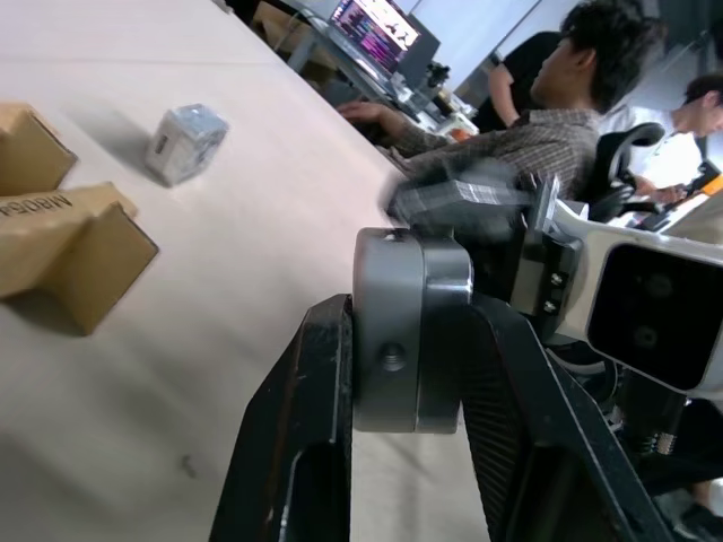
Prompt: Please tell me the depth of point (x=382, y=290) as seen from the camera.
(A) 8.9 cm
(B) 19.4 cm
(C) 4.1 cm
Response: (A)

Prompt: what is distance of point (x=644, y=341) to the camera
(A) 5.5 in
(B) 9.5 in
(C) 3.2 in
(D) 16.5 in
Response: (A)

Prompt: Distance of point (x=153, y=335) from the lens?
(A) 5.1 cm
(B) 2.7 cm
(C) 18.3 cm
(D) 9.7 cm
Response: (C)

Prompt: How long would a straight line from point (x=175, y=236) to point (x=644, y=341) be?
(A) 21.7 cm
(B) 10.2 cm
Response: (A)

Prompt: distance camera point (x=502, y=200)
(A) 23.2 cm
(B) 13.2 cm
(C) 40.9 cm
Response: (B)

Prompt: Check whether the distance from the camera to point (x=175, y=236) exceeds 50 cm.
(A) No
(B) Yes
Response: (A)

